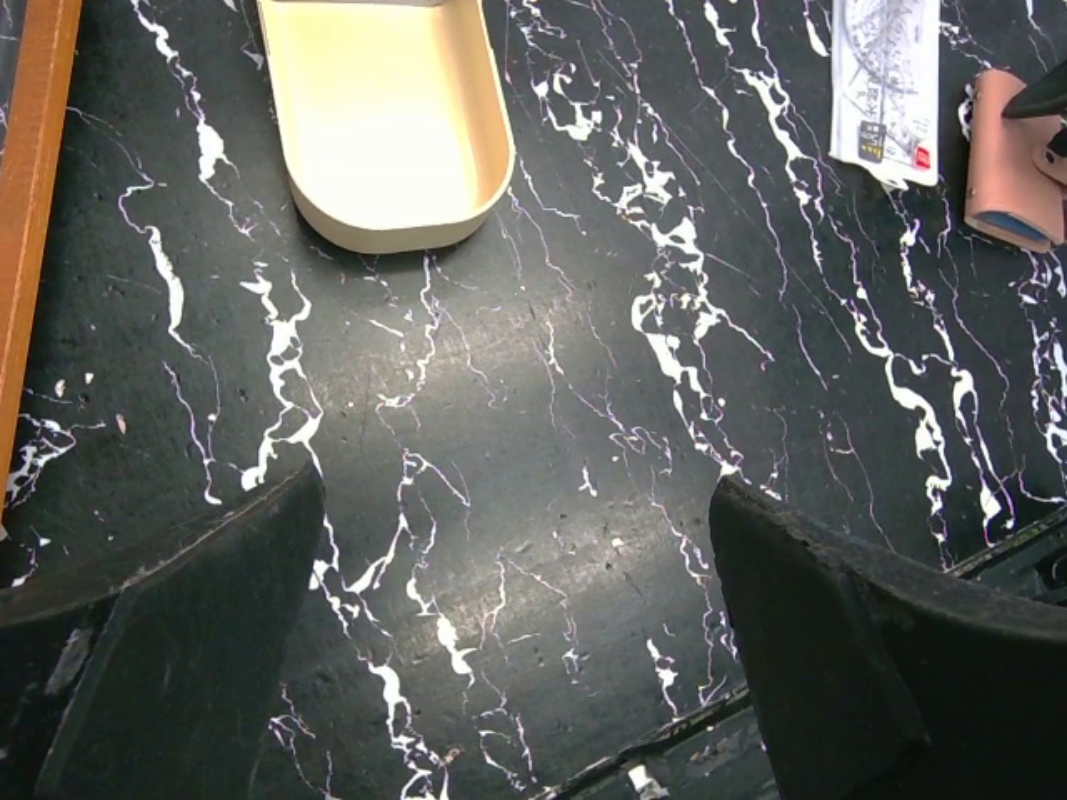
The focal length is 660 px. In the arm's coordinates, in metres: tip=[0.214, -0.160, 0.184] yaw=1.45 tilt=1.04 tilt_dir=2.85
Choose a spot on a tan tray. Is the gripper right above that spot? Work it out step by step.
Tan tray: at (397, 145)
Going straight down, the gripper lands at: (418, 493)
Gap right in the image ≈ -0.016 m
Gap up in the image ≈ 0.173 m
Image right, in the arm's axes = (cos(yaw), sin(yaw)) = (cos(1.45), sin(1.45)) = (0.121, 0.993)
Image up, in the arm's axes = (-sin(yaw), cos(yaw)) = (-0.993, 0.121)
Move = gap right * image right + gap up * image up = -0.016 * (0.121, 0.993) + 0.173 * (-0.993, 0.121) = (-0.174, 0.005) m
Goal = tip + move = (0.214, -0.160) + (-0.174, 0.005) = (0.040, -0.155) m
Length of the move = sqrt((-0.174)^2 + 0.005^2) = 0.174 m
Lined up (within 0.02 m)? 0.174 >= 0.02, so no
